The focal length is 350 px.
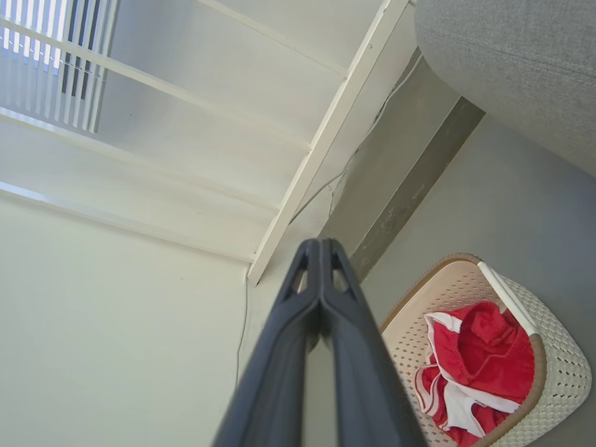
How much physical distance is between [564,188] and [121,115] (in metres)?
1.032

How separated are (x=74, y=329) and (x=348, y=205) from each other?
2.645 feet

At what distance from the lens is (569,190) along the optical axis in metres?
0.487

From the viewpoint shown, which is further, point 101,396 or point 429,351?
point 101,396

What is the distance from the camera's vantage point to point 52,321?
2.888 feet

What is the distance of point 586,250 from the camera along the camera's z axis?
441 mm

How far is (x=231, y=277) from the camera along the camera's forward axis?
1066mm

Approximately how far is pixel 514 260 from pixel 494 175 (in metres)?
0.173

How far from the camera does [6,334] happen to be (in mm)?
834

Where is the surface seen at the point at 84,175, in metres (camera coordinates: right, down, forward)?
(-0.585, -0.133, 0.950)

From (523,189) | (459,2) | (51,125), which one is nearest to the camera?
(459,2)

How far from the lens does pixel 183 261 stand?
102.1 centimetres

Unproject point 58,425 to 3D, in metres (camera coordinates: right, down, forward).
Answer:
(-0.602, 0.509, 0.857)

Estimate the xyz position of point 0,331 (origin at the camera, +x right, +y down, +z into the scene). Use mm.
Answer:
(-722, 262, 829)

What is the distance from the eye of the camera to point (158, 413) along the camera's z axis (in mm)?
945

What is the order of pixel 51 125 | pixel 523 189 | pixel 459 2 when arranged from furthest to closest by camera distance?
pixel 51 125 → pixel 523 189 → pixel 459 2

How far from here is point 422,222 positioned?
2.540ft

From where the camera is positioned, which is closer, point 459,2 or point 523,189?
point 459,2

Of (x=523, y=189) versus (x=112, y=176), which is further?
(x=112, y=176)

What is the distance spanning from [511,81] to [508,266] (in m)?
0.375

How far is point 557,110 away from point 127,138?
103.0cm

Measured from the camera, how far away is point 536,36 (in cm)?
22.3

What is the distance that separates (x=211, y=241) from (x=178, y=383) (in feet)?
1.349
